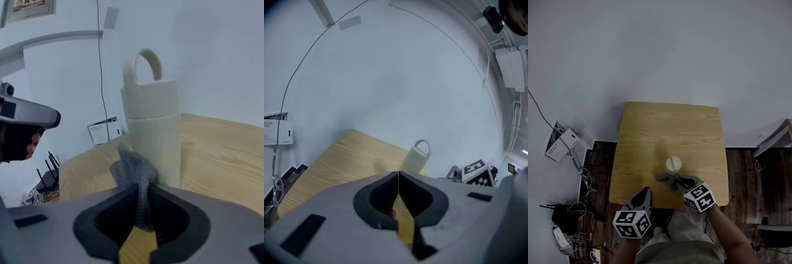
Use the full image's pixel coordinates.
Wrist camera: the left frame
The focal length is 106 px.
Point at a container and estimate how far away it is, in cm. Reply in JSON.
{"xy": [151, 131], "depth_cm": 9.6}
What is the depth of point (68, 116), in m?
0.780
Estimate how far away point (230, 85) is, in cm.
32.9
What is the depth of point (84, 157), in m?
0.323
